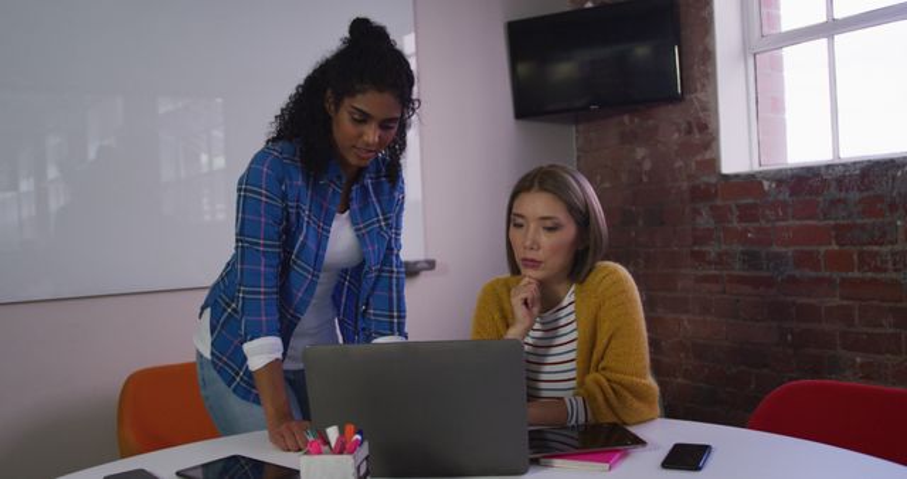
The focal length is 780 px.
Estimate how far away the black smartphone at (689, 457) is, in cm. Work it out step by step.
Edges: (660, 467), (712, 448)
True size across the view ≈ 8.1 cm
Size in the image = √((712 − 660)² + (467 − 448)²) = 55 px
Depth = focal length × true size ÷ size in the image = 780 × 8.1 ÷ 55 = 114.9 cm
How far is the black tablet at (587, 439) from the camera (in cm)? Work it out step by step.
Edges: (529, 449), (643, 438)
True size across the view ≈ 18.3 cm
Size in the image = √((643 − 529)² + (449 − 438)²) = 115 px
Depth = focal length × true size ÷ size in the image = 780 × 18.3 ÷ 115 = 124.1 cm
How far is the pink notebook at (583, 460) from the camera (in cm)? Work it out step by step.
Edges: (538, 460), (622, 460)
True size across the view ≈ 12.3 cm
Size in the image = 622 − 538 = 84 px
Depth = focal length × true size ÷ size in the image = 780 × 12.3 ÷ 84 = 114.2 cm
